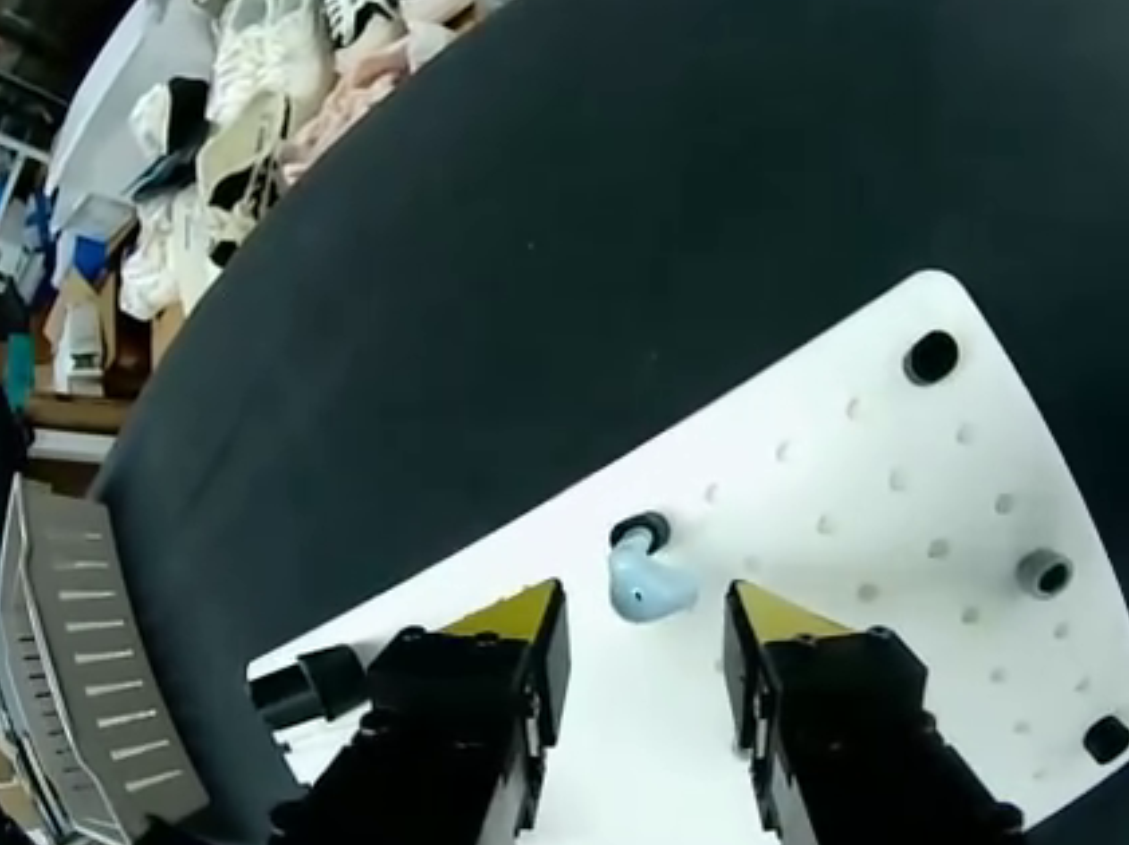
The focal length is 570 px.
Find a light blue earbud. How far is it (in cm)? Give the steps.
Pixel: (650, 591)
Opposite edges: (615, 548), (672, 613)
Apparent size = √((672 - 615)² + (613 - 548)²) = 86 px
Real size ≈ 1.7 cm
Distance from the camera = focal length · real size / apparent size = 570 · 1.7 / 86 = 11.3 cm
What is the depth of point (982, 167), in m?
0.13
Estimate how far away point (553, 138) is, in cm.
17.1
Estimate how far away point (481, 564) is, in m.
0.15
